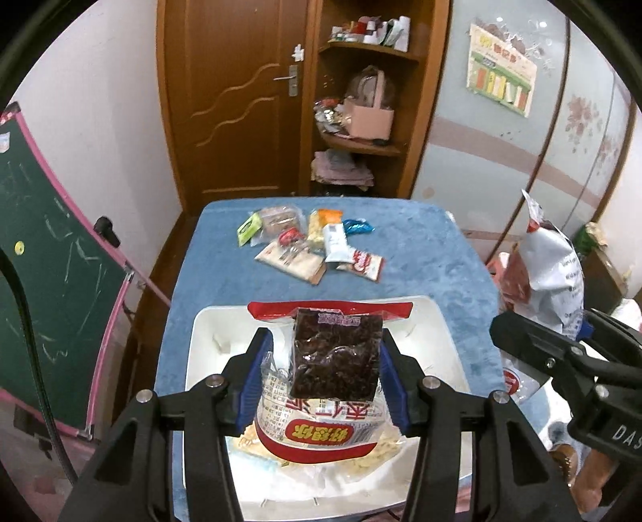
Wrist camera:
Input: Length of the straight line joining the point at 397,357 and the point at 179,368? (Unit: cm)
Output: 33.3cm
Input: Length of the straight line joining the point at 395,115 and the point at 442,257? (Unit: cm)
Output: 68.4cm
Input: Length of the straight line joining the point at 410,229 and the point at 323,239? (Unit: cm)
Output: 23.2cm
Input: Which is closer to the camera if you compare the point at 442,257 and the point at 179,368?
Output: The point at 179,368
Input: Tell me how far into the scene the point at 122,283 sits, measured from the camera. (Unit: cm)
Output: 53.1cm
